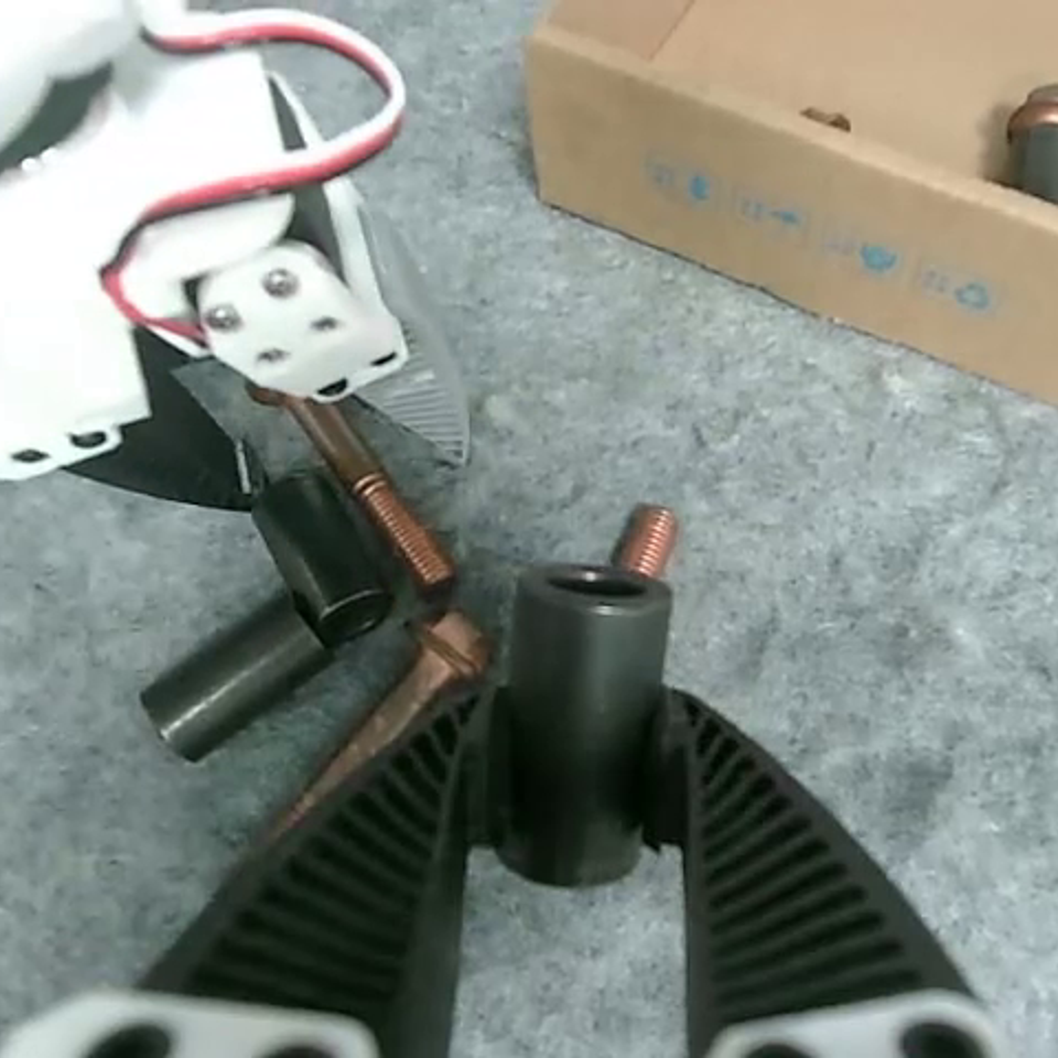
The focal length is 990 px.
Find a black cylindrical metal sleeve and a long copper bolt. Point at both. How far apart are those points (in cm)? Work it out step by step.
Black cylindrical metal sleeve: at (263, 655), depth ≈ 19.5 cm
Long copper bolt: at (644, 549), depth ≈ 21.1 cm
Gap across the image ≈ 7.8 cm
Depth gap = 21.1 - 19.5 = 1.6 cm
Total distance = √(gap across the image² + depth gap²) = √(7.8² + 1.6²) = 8.0 cm
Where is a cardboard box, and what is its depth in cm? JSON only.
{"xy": [671, 133], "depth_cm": 21.9}
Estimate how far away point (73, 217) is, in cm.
12.5
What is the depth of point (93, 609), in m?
0.21
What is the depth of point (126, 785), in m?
0.20
